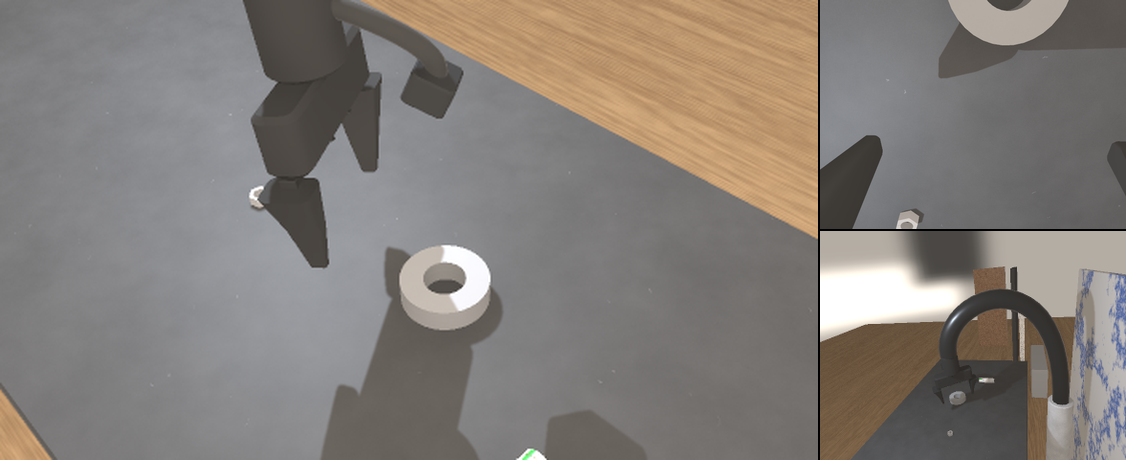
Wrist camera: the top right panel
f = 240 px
In which direction and by how much should the end effector translate sideways to align with the nut?
Left by 64 millimeters
Suppose you drive the end effector forward by 10 millimeters. Would you still come up short of the nut?
Yes
